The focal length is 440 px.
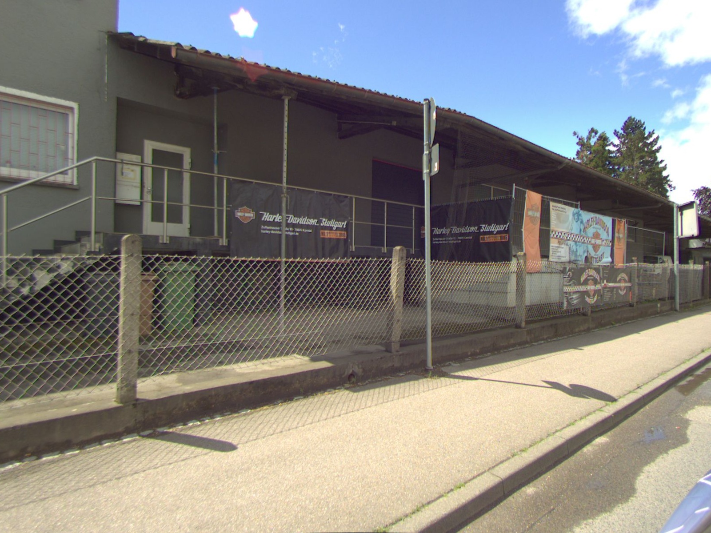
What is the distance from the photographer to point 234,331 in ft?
23.3

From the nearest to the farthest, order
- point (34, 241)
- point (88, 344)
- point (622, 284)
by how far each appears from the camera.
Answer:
point (88, 344) → point (34, 241) → point (622, 284)

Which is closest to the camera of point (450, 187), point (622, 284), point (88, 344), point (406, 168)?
point (88, 344)

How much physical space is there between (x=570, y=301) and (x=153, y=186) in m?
9.48

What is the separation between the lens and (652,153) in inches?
2852

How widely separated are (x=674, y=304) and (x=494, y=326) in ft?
30.2

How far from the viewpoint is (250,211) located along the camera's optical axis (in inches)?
315

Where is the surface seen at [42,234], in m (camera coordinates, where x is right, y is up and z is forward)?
(-5.19, 0.51, 7.38)

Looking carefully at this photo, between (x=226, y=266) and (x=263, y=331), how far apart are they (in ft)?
9.30

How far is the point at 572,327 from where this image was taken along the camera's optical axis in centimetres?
875

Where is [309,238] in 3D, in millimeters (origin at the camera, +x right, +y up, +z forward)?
(-928, 550, 8867)

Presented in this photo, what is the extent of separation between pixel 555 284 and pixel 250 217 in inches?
291

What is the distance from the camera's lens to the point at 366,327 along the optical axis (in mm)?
7816

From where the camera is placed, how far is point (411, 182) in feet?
45.3

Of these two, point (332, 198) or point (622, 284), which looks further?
point (622, 284)

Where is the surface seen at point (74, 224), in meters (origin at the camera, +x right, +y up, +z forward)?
(-4.86, 0.71, 7.67)

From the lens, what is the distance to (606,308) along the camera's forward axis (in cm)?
1158

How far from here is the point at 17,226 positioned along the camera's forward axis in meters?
7.16

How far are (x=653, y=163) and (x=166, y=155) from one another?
69991 millimetres

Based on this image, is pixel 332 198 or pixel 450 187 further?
pixel 450 187

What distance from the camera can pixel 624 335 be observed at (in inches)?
335

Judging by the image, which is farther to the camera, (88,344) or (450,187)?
(450,187)

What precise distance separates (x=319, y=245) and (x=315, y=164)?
9.50 ft
